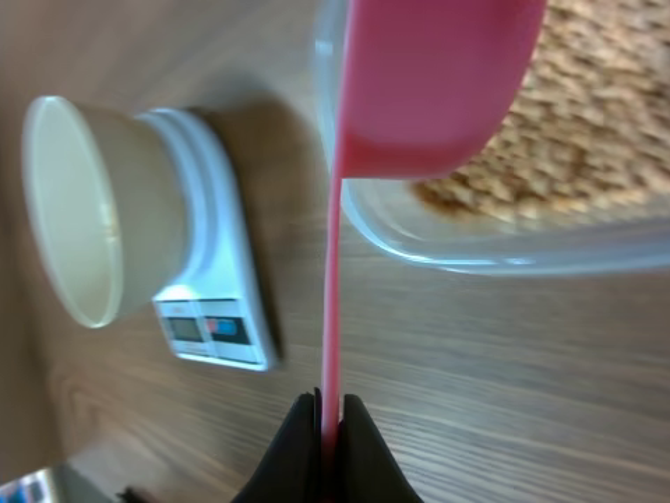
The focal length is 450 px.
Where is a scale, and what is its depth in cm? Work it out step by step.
Pixel: (210, 308)
Edges: (162, 109), (222, 363)
Span in pixels = √((222 − 162)² + (363 − 109)²) = 261 px
Actual span ≈ 21.1 cm
Distance from the camera = focal length × actual span / span in pixels = 450 × 21.1 / 261 = 36.4 cm
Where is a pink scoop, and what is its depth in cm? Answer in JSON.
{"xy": [395, 112], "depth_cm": 10.8}
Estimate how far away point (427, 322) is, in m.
0.251
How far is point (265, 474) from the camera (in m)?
0.062
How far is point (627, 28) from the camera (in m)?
0.142
